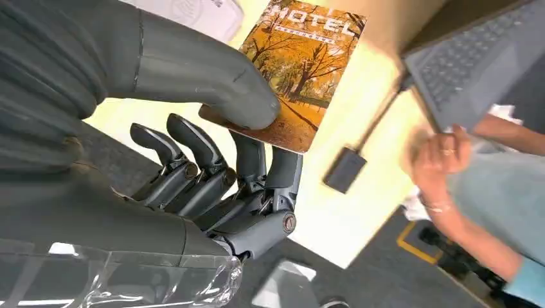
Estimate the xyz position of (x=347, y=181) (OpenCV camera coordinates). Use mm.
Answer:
(128, 44, 479)

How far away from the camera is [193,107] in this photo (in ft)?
1.098

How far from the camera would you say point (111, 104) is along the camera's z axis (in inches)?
11.61

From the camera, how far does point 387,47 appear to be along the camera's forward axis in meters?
0.423

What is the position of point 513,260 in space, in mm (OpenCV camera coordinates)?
(497, 216, 568)

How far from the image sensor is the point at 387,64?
43.7cm

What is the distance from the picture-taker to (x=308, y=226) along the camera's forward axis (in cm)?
51.2

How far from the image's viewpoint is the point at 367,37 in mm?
401

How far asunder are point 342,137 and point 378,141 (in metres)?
0.084

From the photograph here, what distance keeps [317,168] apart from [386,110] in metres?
0.156

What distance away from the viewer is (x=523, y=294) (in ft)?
1.829

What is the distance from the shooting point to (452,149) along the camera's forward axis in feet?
1.523

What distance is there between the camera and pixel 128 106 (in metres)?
0.300

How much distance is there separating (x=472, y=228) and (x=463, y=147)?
0.229 metres

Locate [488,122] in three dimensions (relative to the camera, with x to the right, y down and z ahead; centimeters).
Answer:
(54.7, -8.5, 69.7)
